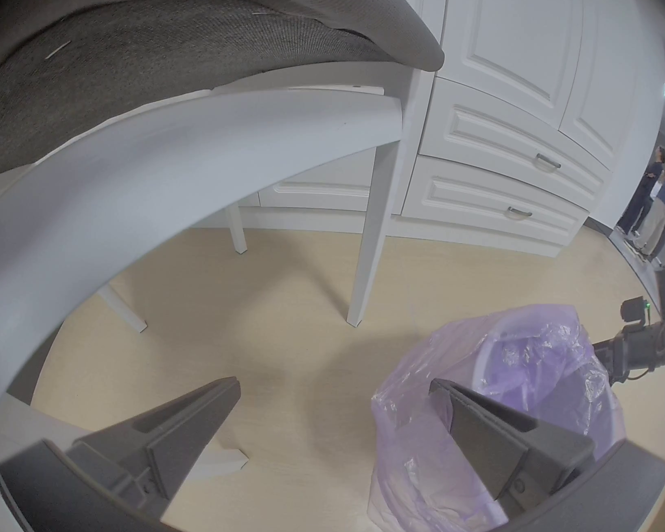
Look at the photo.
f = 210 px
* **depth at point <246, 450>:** 248 millimetres.
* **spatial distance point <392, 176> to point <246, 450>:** 437 millimetres.
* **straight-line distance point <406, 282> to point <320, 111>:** 488 millimetres.
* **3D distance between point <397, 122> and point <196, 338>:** 493 millimetres.
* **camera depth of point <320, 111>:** 91 millimetres.
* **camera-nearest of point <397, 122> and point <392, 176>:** Point <397, 122>.
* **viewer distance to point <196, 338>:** 382 millimetres.
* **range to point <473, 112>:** 364 millimetres.
